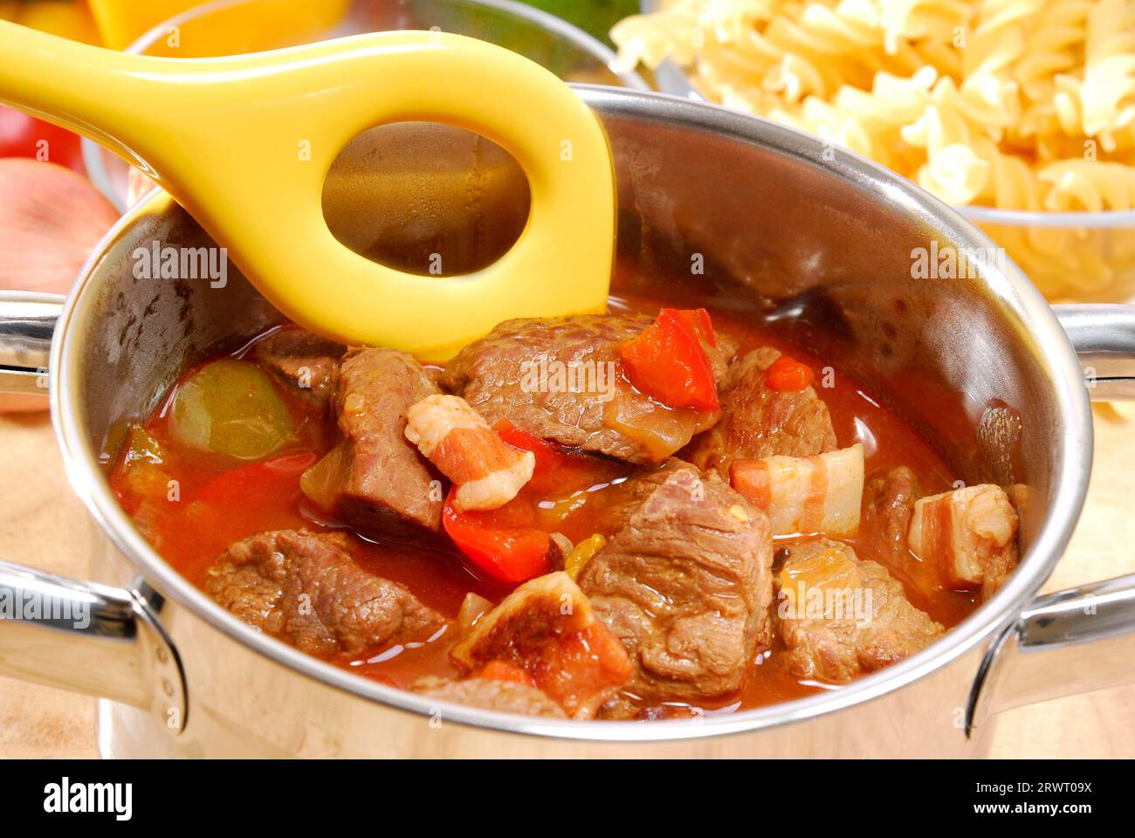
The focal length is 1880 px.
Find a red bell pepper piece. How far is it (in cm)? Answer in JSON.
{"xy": [498, 546], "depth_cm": 33.4}
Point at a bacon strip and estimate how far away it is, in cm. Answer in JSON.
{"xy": [805, 491], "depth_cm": 35.0}
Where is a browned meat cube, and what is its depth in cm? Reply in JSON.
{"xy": [574, 385], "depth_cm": 35.9}
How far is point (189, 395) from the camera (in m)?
0.370
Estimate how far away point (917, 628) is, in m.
0.331
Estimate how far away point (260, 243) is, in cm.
35.1
